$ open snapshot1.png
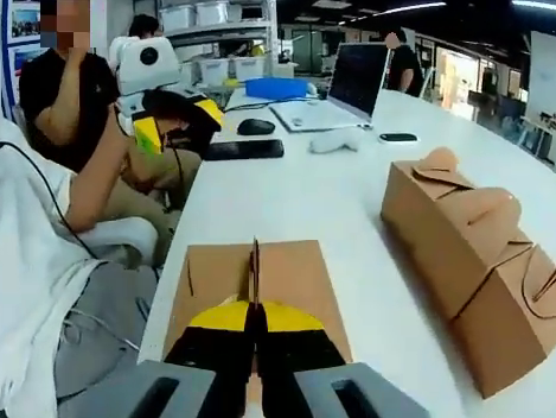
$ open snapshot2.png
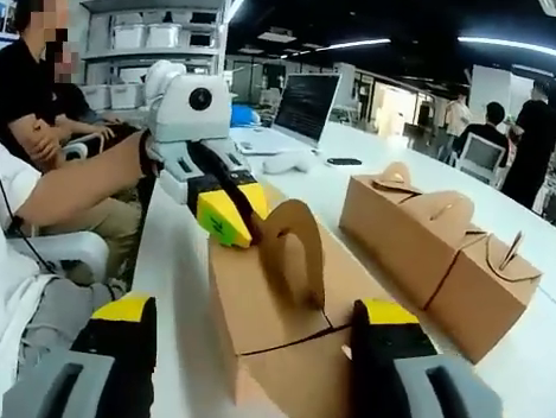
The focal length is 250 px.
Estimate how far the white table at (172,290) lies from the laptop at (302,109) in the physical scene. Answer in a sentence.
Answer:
I'd say 75.1 cm.
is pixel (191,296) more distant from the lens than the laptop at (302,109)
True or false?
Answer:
False
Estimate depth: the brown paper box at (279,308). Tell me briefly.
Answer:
About 12.0 cm from the camera.
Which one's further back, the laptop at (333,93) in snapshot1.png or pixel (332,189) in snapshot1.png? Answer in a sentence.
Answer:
The laptop at (333,93) in snapshot1.png is further away.
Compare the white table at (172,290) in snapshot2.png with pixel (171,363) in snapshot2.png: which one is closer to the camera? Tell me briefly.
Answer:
Should be pixel (171,363) in snapshot2.png.
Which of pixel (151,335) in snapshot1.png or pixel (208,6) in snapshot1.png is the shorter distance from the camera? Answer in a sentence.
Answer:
I'd say pixel (151,335) in snapshot1.png.
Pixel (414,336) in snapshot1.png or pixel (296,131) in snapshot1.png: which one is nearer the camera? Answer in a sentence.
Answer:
Pixel (414,336) in snapshot1.png is closer.
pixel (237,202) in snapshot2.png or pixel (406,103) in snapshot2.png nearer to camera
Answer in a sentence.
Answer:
Pixel (237,202) in snapshot2.png is in front.
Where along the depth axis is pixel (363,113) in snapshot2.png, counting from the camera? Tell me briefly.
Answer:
518.1 cm or so.
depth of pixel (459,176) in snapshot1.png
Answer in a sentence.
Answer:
I'd estimate 24.8 cm.
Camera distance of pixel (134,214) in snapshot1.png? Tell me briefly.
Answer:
Roughly 61.0 cm from the viewpoint.
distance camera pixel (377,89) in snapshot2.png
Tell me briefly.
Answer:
Somewhere near 496.6 cm.
